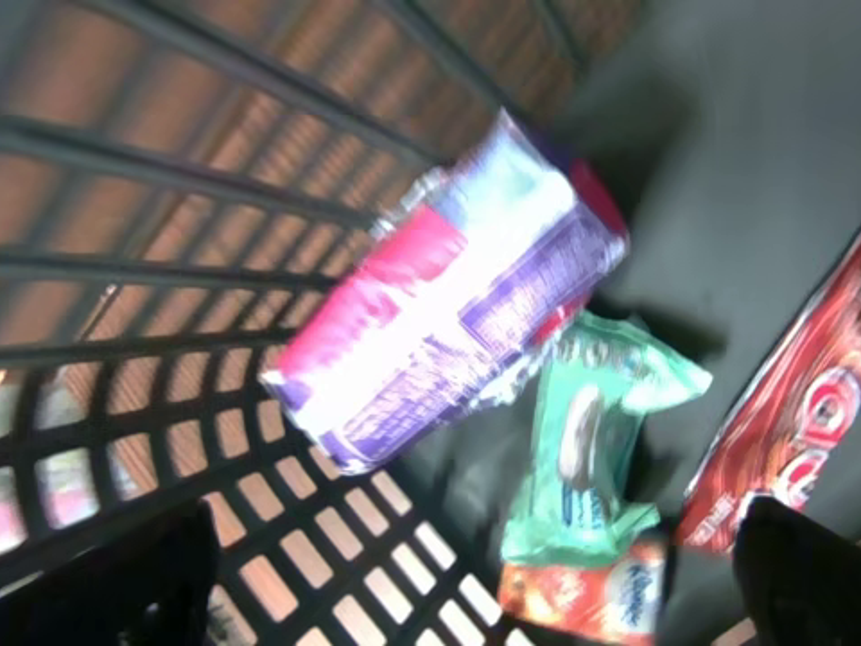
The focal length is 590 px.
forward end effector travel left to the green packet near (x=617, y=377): 14.6 cm
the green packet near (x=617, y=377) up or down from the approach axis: down
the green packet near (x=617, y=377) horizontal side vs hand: right
